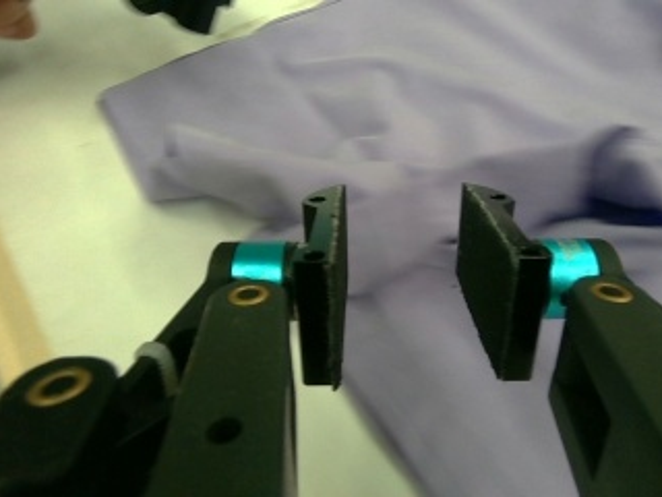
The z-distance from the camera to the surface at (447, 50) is 241 millimetres.
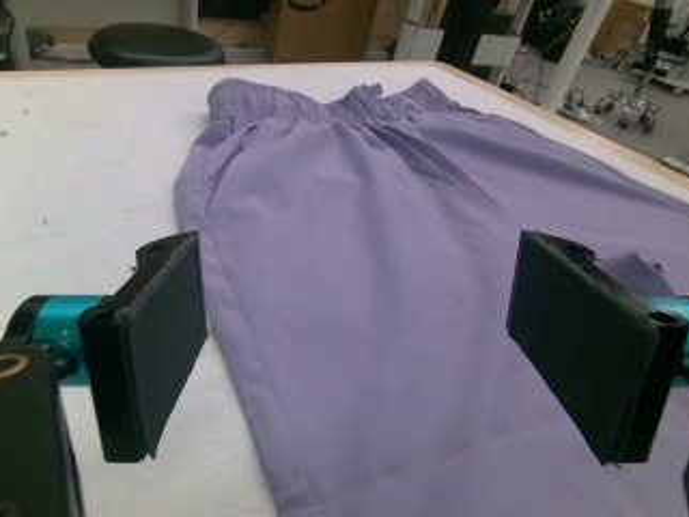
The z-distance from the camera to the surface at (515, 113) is 548 millimetres.
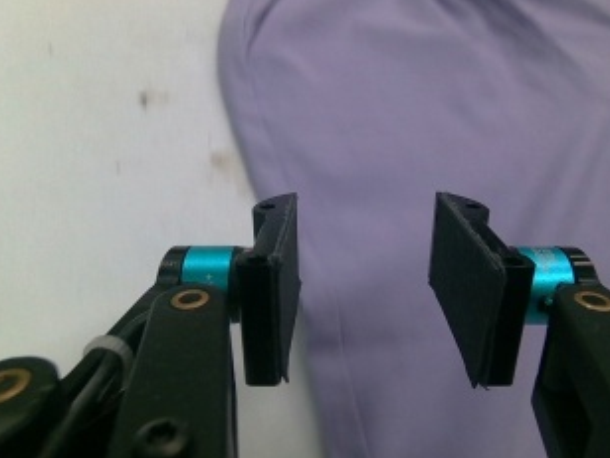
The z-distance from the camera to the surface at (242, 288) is 79 millimetres.
